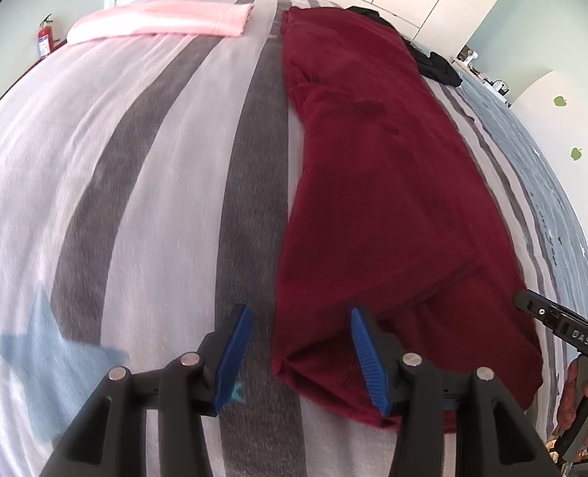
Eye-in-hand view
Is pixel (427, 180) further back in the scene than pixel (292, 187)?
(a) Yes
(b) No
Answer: (a)
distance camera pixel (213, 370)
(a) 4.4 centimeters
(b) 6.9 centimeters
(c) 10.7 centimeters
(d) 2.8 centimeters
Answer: (b)
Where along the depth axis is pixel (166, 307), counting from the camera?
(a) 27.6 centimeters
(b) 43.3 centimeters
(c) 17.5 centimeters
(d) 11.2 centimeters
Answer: (d)
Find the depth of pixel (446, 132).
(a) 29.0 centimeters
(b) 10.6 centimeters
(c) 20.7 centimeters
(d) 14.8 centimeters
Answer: (a)
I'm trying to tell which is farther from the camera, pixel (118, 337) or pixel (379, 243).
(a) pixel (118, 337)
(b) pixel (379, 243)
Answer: (b)
